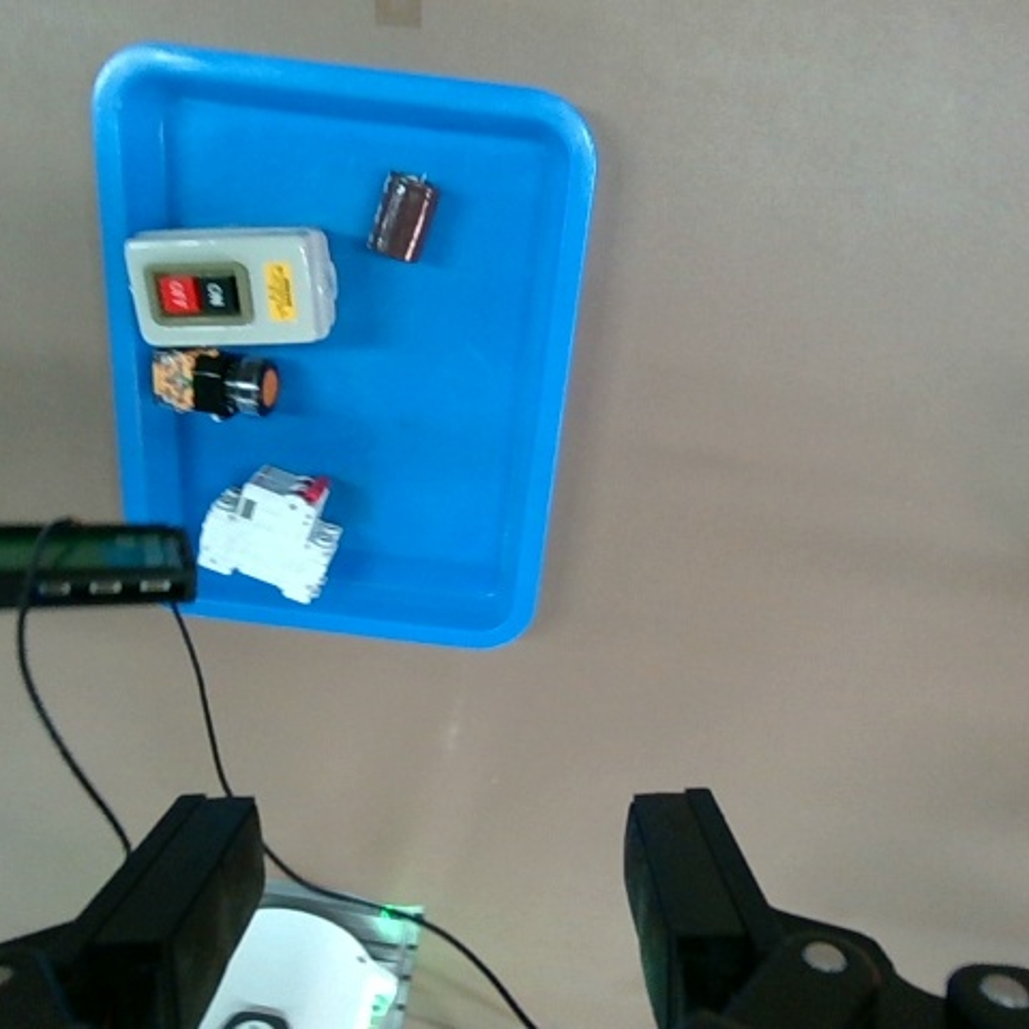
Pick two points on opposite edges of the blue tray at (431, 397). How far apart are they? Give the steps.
True size ≈ 26.1 cm
Edge pixels: (110, 321), (567, 376)
Apparent size = √((567 - 110)² + (376 - 321)²) = 460 px
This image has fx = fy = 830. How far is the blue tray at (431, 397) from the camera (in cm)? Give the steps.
Distance from the camera = focal length · true size / apparent size = 830 · 26.1 / 460 = 47.1 cm
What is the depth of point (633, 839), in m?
0.141
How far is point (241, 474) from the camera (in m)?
0.537
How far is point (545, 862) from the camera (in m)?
0.663
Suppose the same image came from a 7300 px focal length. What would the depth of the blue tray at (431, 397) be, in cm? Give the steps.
Distance from the camera = focal length · true size / apparent size = 7300 · 26.1 / 460 = 414.2 cm
